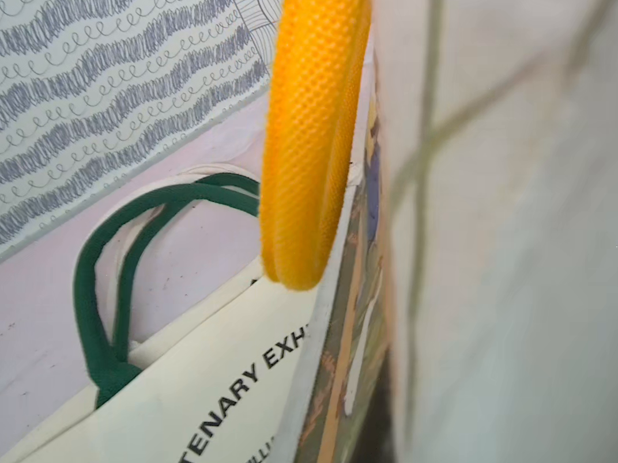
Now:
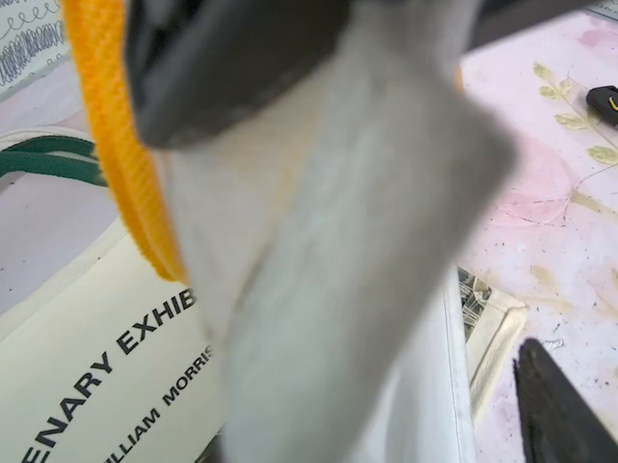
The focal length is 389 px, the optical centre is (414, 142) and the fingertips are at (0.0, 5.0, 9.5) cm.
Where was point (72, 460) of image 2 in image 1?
[224, 453]
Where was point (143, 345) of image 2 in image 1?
[281, 363]
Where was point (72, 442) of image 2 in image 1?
[224, 437]
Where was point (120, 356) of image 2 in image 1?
[264, 369]
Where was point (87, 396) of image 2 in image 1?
[238, 399]
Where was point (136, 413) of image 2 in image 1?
[273, 425]
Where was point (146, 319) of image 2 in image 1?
[285, 340]
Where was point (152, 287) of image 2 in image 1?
[289, 311]
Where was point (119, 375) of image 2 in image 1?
[261, 386]
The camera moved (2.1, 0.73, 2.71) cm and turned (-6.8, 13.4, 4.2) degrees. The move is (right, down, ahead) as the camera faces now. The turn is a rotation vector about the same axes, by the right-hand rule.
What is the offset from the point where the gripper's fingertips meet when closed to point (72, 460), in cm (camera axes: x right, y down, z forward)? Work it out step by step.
Same point in image 1: (224, 453)
Lens distortion: small
Without the rotation = (224, 453) rotated by (6.8, -13.4, -4.2) degrees = (144, 437)
Parallax in x = 144 - 72 = 72 px
Pixels from centre = 144 - 414 = -270 px
Depth = (focal length · move right - pixels from centre · move ahead) / parallax = (389 · 2.1 - (-270) · 2.71) / 72 = (816.9 - (-731.7)) / 72 = 1548.6 / 72 = 21.5 cm
Right of the camera ≈ -18.9 cm
Down from the camera ≈ 16.5 cm
Offset = (right, down, depth) - fingertips = (-18.9, 16.5, 21.5) - (0.0, 5.0, 9.5) = (-18.9, 11.5, 12.0) cm
Between the fingers? no
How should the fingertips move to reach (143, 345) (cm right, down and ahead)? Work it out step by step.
Same point in image 1: (281, 363)
Lens distortion: small
Without the rotation = (281, 363) rotated by (6.8, -13.4, -4.2) degrees = (198, 338)
Parallax in x = 198 - 143 = 55 px
Pixels from centre = 198 - 414 = -216 px
Depth = (focal length · move right - pixels from centre · move ahead) / parallax = (389 · 2.1 - (-216) · 2.71) / 55 = (816.9 - (-585.36)) / 55 = 1402.26 / 55 = 25.5 cm
Right of the camera ≈ -17.8 cm
Down from the camera ≈ 12.5 cm
Offset = (right, down, depth) - fingertips = (-17.8, 12.5, 25.5) - (0.0, 5.0, 9.5) = (-17.8, 7.5, 16.0) cm
Between the fingers? no
